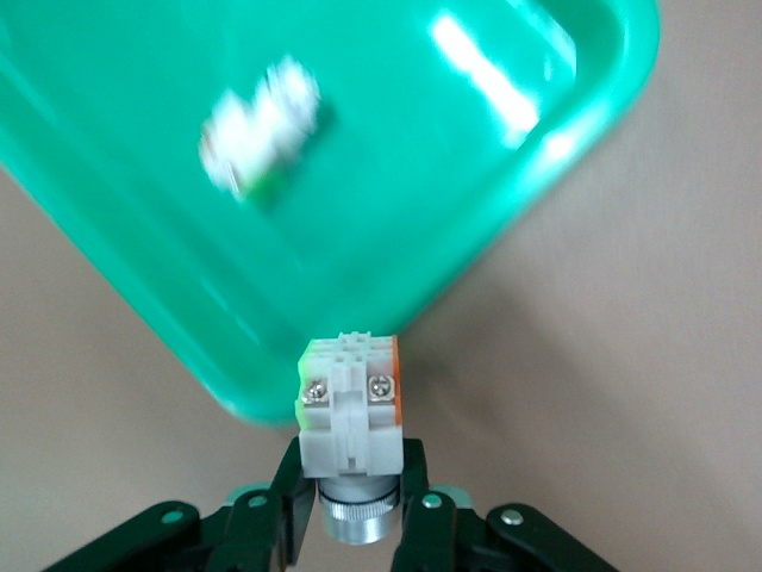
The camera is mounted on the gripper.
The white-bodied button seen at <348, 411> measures 1 in across.
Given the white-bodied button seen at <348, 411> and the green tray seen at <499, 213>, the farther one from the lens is the green tray.
